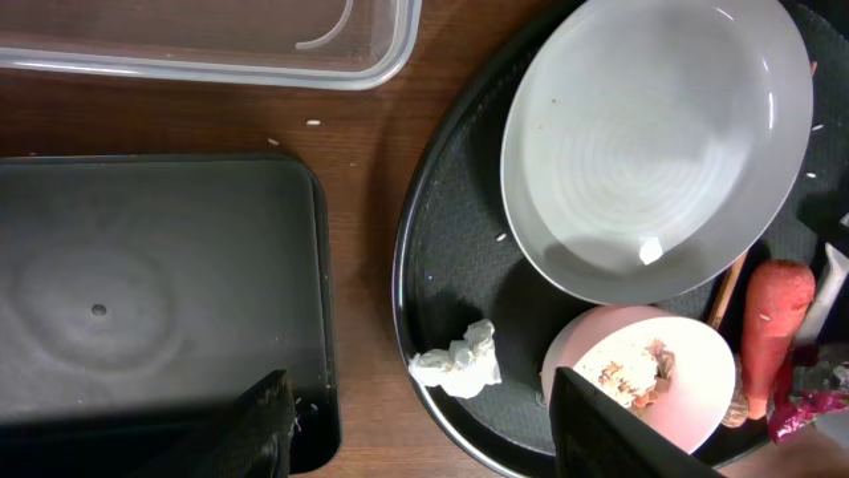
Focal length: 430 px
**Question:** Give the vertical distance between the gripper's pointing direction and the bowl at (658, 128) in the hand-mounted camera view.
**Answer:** Viewed through the wrist-mounted camera, the bowl at (658, 128) is displaced vertically from the gripper's boresight by 2.0 centimeters up.

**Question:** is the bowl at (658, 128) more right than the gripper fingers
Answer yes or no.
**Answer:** yes

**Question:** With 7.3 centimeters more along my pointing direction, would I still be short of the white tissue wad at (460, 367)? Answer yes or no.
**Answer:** yes

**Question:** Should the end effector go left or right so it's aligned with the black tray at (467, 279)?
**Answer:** Relative to the gripper, the black tray at (467, 279) is on the right.

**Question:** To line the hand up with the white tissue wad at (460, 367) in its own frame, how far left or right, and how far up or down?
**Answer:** The alignment correction needed for the white tissue wad at (460, 367) in the tool frame is 2.2 centimeters to the right and 10.8 centimeters down.

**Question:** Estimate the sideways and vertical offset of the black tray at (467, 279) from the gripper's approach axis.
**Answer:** To line the gripper up with the black tray at (467, 279) in its own frame, it should move 2.6 centimeters to the right and 6.8 centimeters down.

